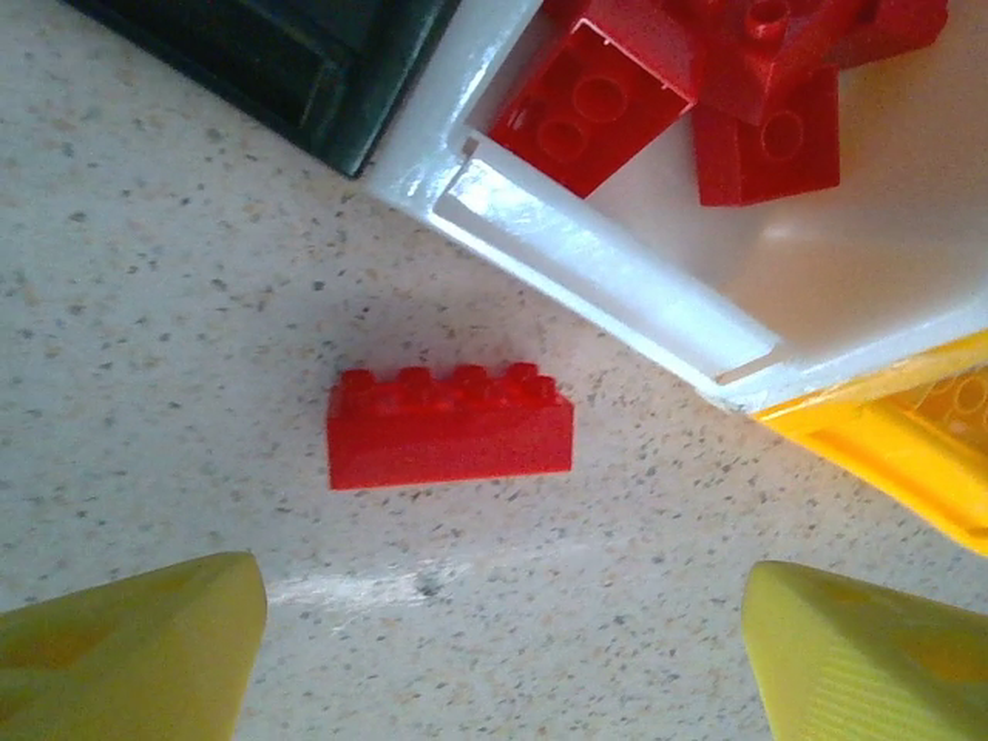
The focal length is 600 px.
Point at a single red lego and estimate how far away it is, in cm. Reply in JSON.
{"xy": [448, 428], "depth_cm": 15.3}
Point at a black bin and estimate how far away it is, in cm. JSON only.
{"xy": [295, 62], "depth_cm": 11.7}
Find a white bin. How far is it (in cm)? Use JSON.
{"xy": [604, 278], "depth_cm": 14.0}
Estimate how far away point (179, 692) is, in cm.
7.1
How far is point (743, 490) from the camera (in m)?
0.215
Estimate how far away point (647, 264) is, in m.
0.137
